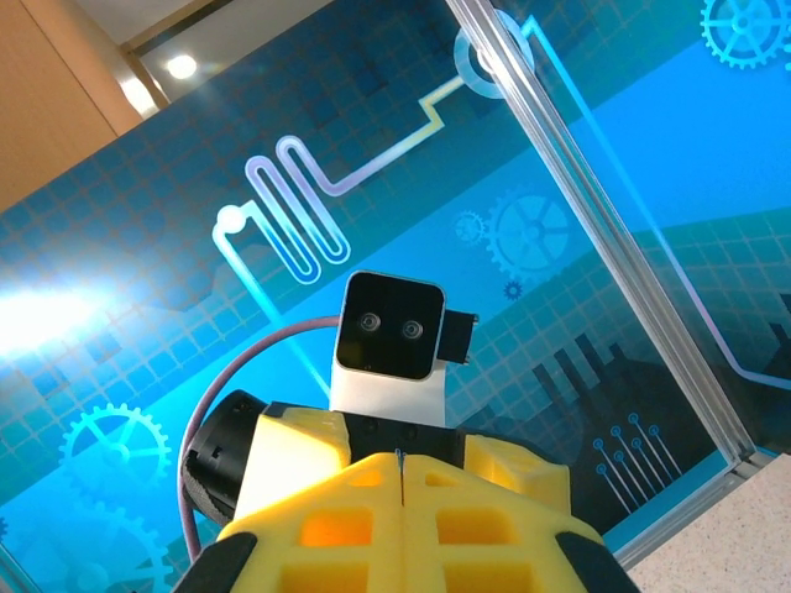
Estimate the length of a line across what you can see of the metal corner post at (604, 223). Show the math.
True span ≈ 5.0 cm
Opposite edges: (588, 234), (617, 216)
Span in the image = √((617 - 588)² + (234 - 216)²) = 34 px
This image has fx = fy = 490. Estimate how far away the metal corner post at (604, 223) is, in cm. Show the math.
Depth = focal length × true span / span in the image = 490 × 5.0 / 34 = 72.1 cm
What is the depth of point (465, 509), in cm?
7.0
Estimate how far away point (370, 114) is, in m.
0.722
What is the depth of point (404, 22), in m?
0.717
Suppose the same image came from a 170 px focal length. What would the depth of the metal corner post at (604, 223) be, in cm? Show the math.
Depth = focal length × true span / span in the image = 170 × 5.0 / 34 = 25.0 cm
